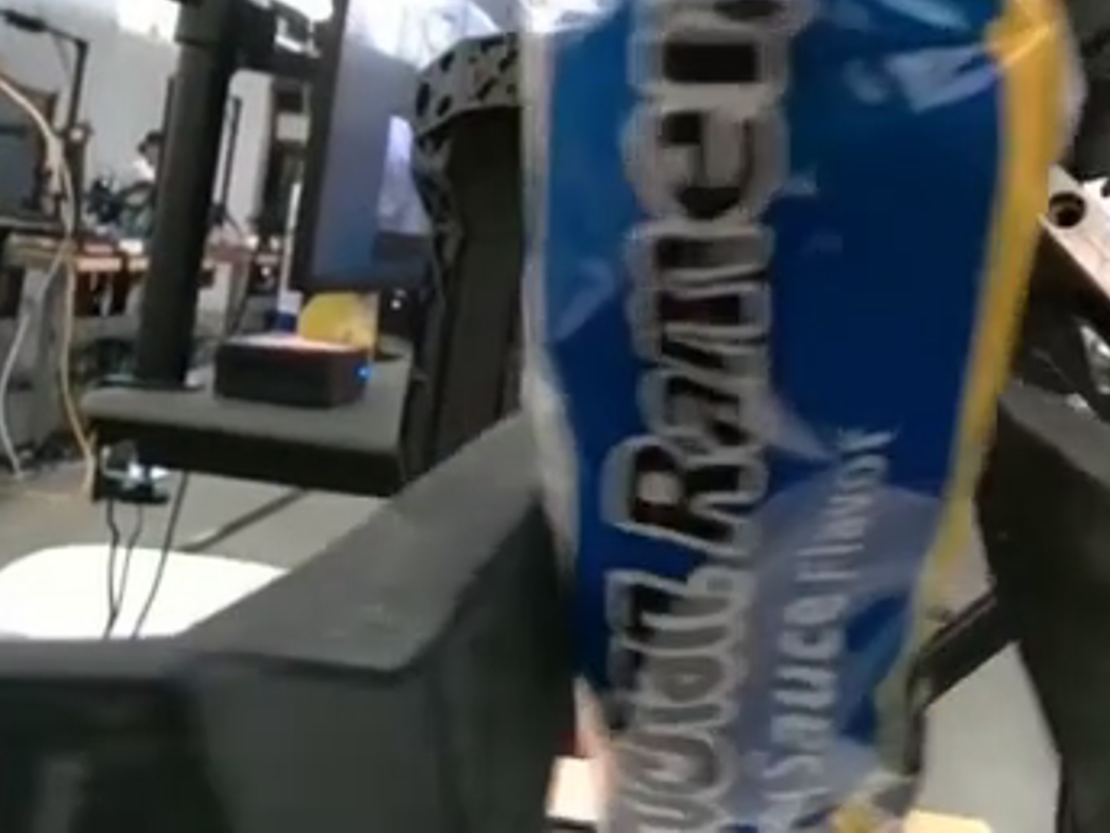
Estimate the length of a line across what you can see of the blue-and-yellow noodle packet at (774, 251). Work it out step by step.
True size ≈ 3.4 cm
Edge pixels: (537, 251), (1030, 251)
Size in pixels = 1030 − 537 = 493 px
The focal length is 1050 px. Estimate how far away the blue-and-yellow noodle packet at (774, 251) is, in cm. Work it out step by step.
Depth = focal length × true size / size in pixels = 1050 × 3.4 / 493 = 7.2 cm
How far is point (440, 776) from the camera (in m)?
0.06
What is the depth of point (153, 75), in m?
5.04
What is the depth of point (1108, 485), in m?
0.08
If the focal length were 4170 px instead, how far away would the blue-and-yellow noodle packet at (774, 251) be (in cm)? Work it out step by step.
Depth = focal length × true size / size in pixels = 4170 × 3.4 / 493 = 28.8 cm
